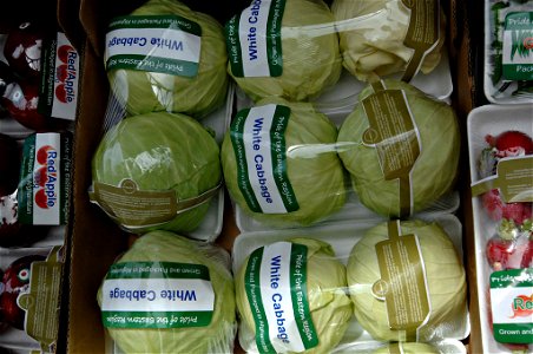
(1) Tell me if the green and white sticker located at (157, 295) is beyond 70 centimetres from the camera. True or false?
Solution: True.
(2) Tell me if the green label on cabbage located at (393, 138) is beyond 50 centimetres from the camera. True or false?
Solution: True.
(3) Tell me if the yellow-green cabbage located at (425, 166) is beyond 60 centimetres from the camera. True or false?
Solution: True.
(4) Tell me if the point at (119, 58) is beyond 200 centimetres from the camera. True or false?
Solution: False.
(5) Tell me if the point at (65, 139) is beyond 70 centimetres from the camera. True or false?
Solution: True.
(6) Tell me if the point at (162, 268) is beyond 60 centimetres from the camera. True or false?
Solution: True.
